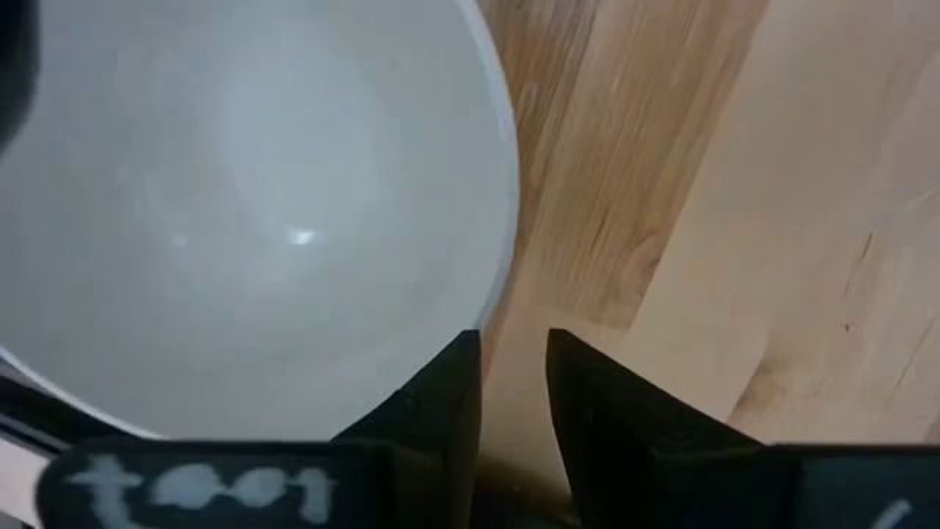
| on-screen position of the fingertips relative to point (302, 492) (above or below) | above |
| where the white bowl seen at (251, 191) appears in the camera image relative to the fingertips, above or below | above |
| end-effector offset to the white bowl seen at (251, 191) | 9.4 centimetres left / 2.2 centimetres up / 8.1 centimetres forward |
